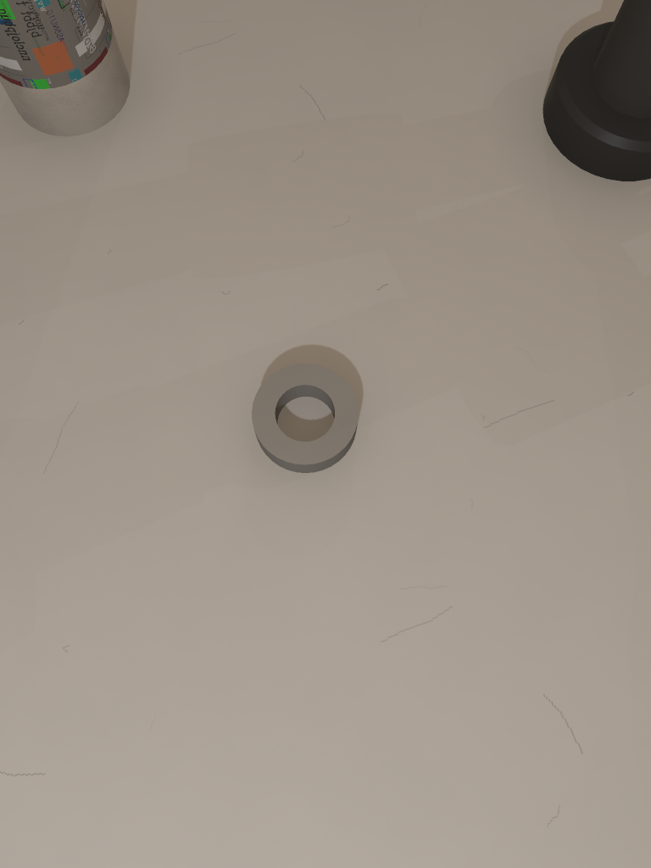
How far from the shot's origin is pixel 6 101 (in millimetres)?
452

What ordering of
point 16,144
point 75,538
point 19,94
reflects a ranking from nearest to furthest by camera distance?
point 75,538 < point 19,94 < point 16,144

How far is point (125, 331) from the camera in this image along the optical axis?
40.6cm

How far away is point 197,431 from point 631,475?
241 mm

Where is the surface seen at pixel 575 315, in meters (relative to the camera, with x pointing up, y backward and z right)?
(0.070, -0.410, 0.147)

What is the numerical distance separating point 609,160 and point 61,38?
0.321 metres

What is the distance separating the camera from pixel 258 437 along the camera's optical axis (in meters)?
0.368

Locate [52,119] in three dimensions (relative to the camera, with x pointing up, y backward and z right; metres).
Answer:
(0.194, -0.430, -0.168)

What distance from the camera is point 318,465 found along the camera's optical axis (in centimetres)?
37.1

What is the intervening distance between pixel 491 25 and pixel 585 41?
0.250 ft

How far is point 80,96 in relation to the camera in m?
0.418

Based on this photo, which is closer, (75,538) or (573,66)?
(75,538)

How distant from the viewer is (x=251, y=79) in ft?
1.501

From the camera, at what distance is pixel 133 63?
1.513 feet

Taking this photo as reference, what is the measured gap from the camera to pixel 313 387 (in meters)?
0.380

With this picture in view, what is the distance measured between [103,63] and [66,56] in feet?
0.094

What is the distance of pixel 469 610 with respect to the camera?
0.362m

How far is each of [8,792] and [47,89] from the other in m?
0.382

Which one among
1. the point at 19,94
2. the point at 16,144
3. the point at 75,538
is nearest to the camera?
the point at 75,538

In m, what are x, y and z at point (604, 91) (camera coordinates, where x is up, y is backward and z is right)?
(0.200, -0.406, 0.163)

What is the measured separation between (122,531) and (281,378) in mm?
118

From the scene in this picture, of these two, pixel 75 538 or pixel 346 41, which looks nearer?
pixel 75 538
